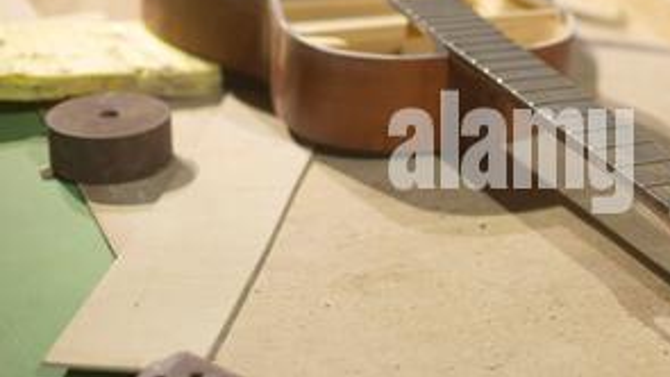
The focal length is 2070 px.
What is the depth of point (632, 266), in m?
1.755
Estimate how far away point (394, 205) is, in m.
1.849
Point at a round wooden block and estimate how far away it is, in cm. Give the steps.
Pixel: (110, 137)
Opposite edges: (51, 141), (169, 132)
Size in the image = √((169 - 51)² + (141 - 132)²) = 118 px
Actual size ≈ 10.6 cm
Distance = focal length · actual size / size in the image = 2070 · 10.6 / 118 = 185.9 cm
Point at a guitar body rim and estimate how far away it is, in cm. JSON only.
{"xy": [291, 57], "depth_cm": 193.1}
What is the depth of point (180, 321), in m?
1.639
